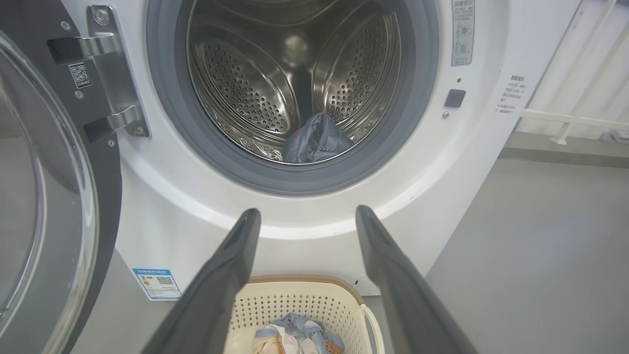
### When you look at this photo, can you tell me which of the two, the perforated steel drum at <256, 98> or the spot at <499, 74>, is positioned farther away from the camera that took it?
The perforated steel drum at <256, 98>.

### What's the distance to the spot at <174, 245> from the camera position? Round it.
15 inches.

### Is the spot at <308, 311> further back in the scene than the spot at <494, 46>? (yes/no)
Yes.

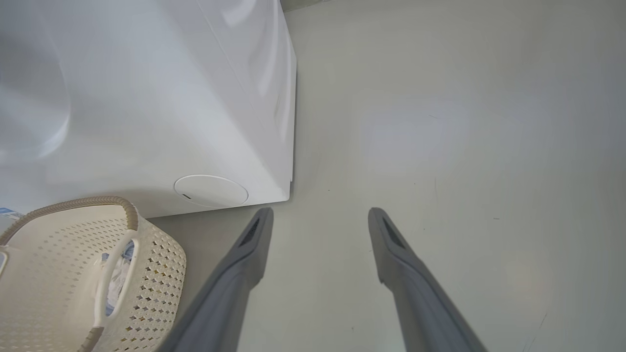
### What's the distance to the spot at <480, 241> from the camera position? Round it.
12 inches.

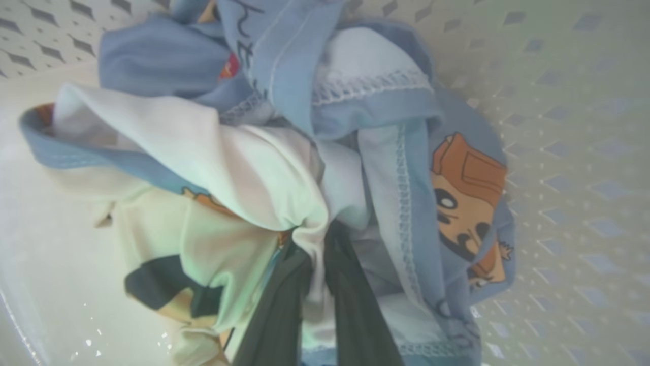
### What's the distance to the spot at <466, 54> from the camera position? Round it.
5 inches.

